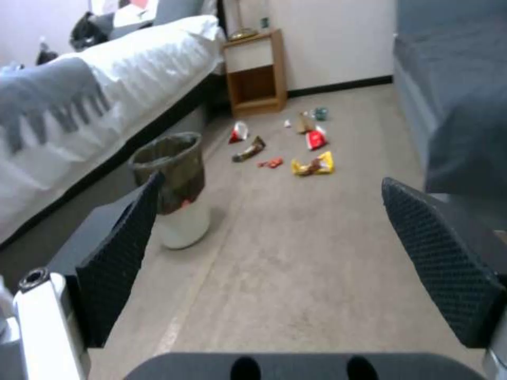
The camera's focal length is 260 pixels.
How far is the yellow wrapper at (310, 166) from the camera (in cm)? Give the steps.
Physical size: about 17.8 cm
Edges: (292, 171), (333, 161)
Apparent size = sqrt((333 - 292)^2 + (171 - 161)^2) = 42 px
Depth = focal length * physical size / apparent size = 260 * 17.8 / 42 = 110.2 cm
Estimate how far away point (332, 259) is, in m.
0.733
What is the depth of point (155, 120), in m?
1.347
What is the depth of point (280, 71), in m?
1.987
